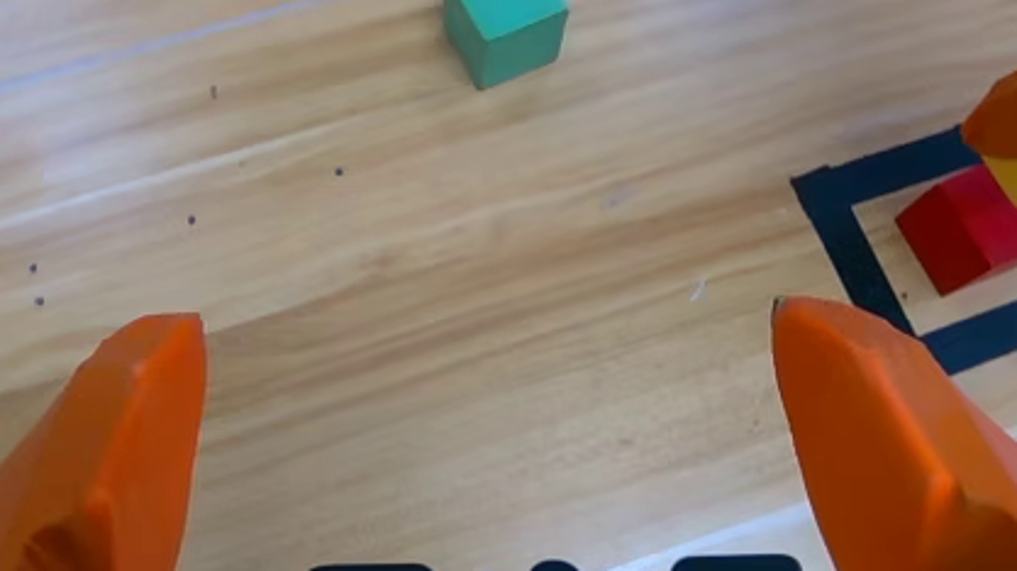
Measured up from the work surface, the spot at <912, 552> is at 283 millimeters.
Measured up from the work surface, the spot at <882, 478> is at 279 millimeters.
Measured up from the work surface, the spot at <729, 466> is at 0 millimeters.
